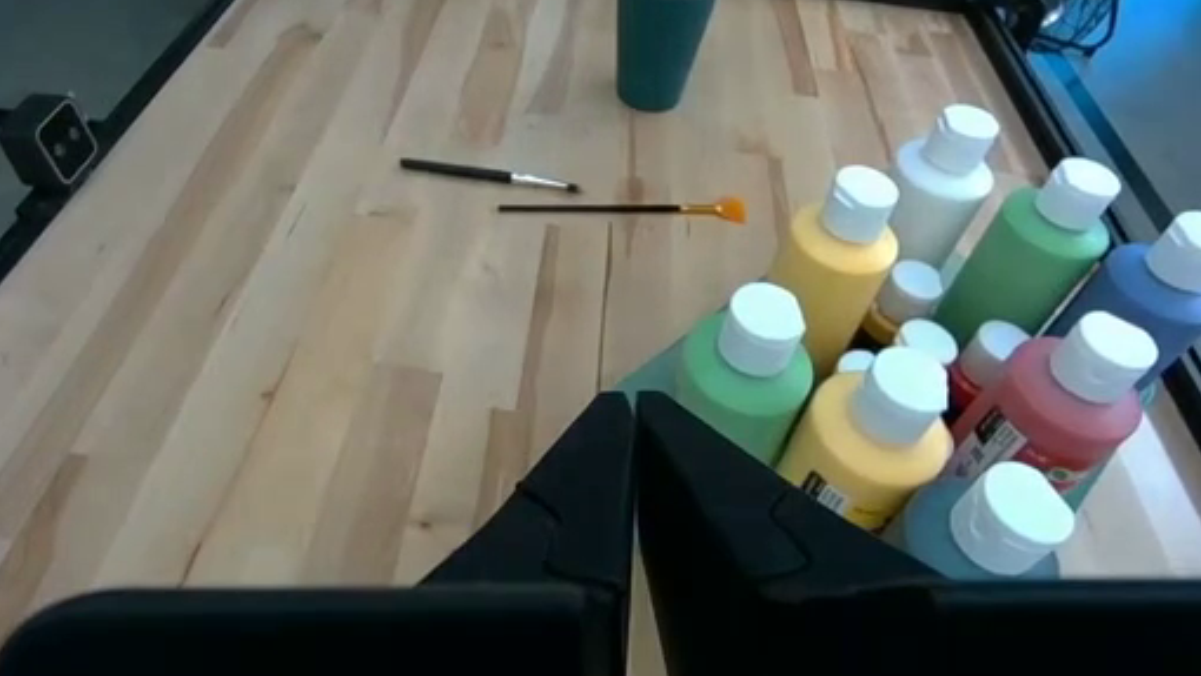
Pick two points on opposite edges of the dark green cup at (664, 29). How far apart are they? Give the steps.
Real span ≈ 6.6 cm
Endpoints: (618, 29), (705, 29)
Span in the image = 705 - 618 = 87 px
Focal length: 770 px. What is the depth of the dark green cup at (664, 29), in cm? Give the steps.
Distance from the camera = focal length × real span / span in the image = 770 × 6.6 / 87 = 58.4 cm
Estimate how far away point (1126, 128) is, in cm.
230.7
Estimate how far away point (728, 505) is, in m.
0.07
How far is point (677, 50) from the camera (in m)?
0.58
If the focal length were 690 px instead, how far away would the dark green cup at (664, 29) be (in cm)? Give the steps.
Distance from the camera = focal length × real span / span in the image = 690 × 6.6 / 87 = 52.3 cm
